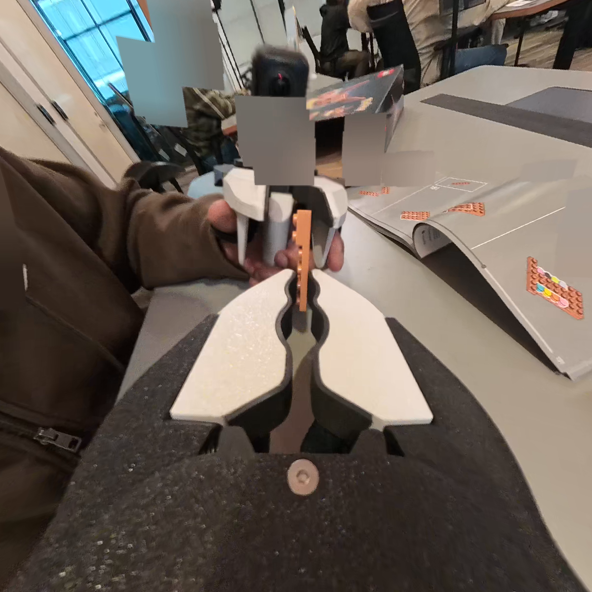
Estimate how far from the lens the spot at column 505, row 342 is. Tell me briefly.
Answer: Around 18.5 cm.
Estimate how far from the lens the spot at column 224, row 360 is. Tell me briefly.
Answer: Around 7.9 cm.
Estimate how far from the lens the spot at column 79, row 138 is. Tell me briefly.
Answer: Around 274.7 cm.
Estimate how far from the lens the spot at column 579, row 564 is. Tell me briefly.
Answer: Around 11.6 cm.
